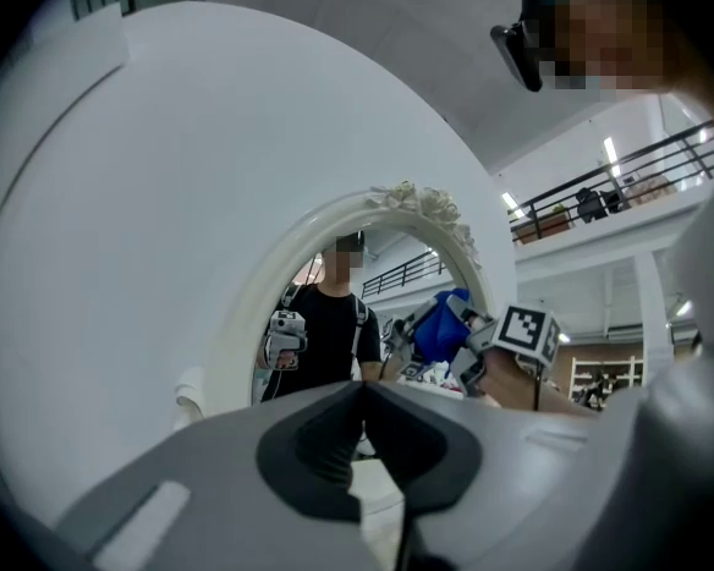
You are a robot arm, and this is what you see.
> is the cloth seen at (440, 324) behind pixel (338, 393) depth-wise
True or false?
true
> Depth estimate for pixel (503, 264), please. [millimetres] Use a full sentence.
Looking through the camera, pixel (503, 264) is about 528 mm away.
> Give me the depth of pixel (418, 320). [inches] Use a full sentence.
From where the picture was taken, pixel (418, 320) is about 14.7 in away.
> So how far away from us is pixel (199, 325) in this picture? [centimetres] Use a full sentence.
Seen from the camera, pixel (199, 325) lies at a depth of 17.9 cm.
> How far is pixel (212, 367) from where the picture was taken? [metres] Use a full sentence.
Along the camera's viewing axis, pixel (212, 367) is 0.170 m out.
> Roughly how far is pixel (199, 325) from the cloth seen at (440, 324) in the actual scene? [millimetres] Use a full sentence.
The vector from pixel (199, 325) to the cloth seen at (440, 324) has a length of 375 mm.
